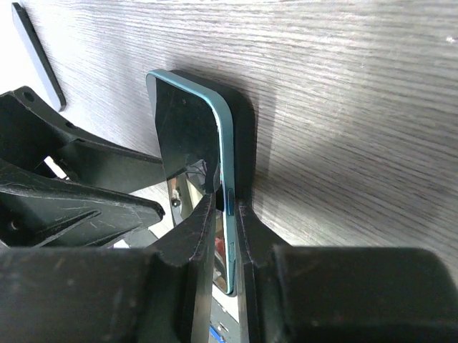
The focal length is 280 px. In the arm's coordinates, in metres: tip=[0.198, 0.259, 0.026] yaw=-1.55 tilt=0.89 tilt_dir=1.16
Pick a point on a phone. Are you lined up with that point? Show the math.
Phone: at (193, 116)
Spot straight below the gripper: (224, 204)
Gap right in the picture ≈ -0.017 m
Gap up in the picture ≈ 0.045 m
Picture right, in the arm's axes = (cos(yaw), sin(yaw)) = (cos(-1.55), sin(-1.55)) = (0.021, -1.000)
Picture up, in the arm's axes = (-sin(yaw), cos(yaw)) = (1.000, 0.021)
Move = gap right · picture right + gap up · picture up = -0.017 · (0.021, -1.000) + 0.045 · (1.000, 0.021) = (0.045, 0.018) m
Target = tip + move = (0.198, 0.259) + (0.045, 0.018) = (0.243, 0.277) m
Length of the move = √(0.045² + 0.018²) = 0.048 m
Lined up (within 0.02 m)? 0.048 ≥ 0.02, so no
